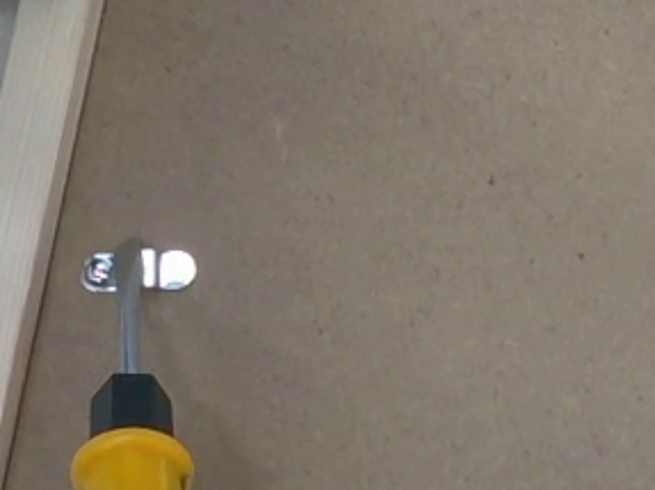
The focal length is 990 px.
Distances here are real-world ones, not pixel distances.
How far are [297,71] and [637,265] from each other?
7.6 centimetres

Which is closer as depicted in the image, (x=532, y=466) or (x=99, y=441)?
(x=99, y=441)

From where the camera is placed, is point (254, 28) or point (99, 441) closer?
point (99, 441)

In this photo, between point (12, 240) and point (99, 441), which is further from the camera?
point (12, 240)

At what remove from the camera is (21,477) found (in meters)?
0.19

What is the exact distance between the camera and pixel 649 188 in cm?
20.5

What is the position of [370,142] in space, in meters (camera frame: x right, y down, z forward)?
(0.008, -0.020, 0.205)

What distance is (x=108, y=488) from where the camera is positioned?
138 mm

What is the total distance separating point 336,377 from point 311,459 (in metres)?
0.02

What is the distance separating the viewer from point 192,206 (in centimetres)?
20.2

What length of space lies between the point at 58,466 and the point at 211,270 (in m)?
0.05

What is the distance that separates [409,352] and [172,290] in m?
0.05

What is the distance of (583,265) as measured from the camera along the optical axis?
0.20 m

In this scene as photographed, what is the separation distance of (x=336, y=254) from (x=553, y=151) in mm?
46

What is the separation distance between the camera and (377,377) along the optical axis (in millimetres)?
197

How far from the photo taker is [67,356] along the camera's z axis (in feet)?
0.64

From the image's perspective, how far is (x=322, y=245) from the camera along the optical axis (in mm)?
201

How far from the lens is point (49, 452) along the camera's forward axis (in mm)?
193

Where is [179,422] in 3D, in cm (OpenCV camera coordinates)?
(-3.0, 3.5, 19.4)

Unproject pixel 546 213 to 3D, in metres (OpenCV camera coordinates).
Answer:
(0.041, -0.005, 0.204)

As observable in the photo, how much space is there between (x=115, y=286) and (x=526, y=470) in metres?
0.09
